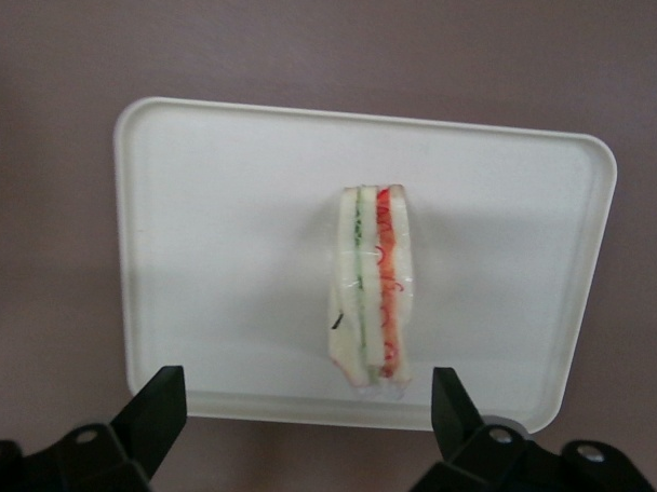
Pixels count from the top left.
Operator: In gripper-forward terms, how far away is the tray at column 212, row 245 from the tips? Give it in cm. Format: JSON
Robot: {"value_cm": 17.7}
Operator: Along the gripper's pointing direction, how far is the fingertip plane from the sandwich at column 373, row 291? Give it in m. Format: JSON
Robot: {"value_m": 0.106}
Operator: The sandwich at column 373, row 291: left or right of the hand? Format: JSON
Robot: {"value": "right"}
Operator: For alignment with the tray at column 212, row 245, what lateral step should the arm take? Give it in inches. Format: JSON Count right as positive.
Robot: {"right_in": -3.6}
